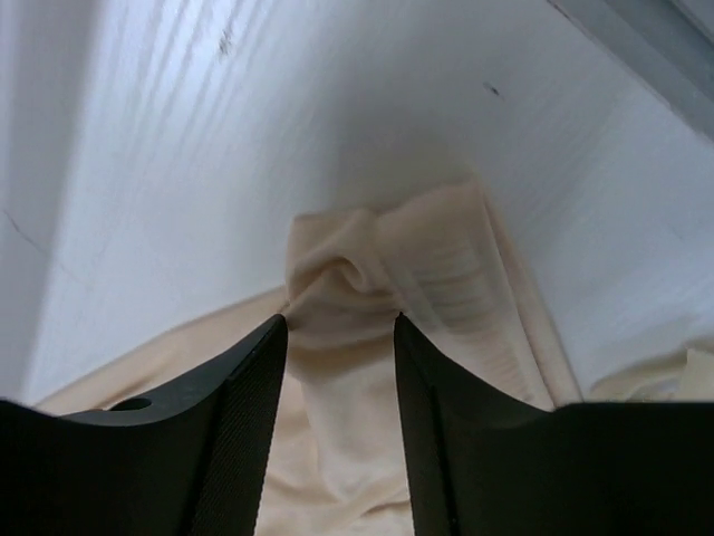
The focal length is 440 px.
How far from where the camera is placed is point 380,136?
0.123 m

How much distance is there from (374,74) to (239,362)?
79 mm

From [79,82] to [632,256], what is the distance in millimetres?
175

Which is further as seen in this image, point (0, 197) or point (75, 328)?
point (75, 328)

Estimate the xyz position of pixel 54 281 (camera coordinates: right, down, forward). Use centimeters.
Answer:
(-11.3, 0.3, 16.0)

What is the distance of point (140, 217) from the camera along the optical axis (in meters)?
0.142

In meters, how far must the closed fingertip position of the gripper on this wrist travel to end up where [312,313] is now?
0.010

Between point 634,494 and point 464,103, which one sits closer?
point 634,494

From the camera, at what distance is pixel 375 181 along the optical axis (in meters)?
0.131

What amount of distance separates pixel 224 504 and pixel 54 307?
133mm

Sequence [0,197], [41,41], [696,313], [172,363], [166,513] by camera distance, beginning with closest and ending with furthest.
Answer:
1. [166,513]
2. [41,41]
3. [0,197]
4. [696,313]
5. [172,363]

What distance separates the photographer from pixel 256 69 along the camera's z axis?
4.43 inches

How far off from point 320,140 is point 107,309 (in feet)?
0.363

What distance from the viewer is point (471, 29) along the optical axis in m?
0.105

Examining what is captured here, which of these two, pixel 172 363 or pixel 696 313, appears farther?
pixel 172 363

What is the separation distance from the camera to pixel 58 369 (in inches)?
7.60

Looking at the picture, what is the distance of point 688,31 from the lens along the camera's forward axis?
0.117 meters

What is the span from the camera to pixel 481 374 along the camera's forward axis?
17.6 centimetres

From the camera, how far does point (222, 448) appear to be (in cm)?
7.5

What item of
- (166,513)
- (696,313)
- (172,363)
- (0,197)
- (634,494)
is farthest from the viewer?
(172,363)

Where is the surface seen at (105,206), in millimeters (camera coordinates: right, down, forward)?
(-81, -22, 139)

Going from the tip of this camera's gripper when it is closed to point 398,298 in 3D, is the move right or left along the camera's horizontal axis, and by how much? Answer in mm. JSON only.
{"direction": "right", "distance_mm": 20}

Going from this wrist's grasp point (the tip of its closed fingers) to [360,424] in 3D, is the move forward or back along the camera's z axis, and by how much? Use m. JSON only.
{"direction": "forward", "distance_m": 0.040}

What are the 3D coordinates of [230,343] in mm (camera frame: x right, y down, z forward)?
(-52, 28, 179)

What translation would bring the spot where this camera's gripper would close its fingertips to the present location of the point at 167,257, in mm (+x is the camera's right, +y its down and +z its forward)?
(-60, -23, 2)

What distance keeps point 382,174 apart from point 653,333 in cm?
12.6

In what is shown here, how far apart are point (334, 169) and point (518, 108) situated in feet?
0.175
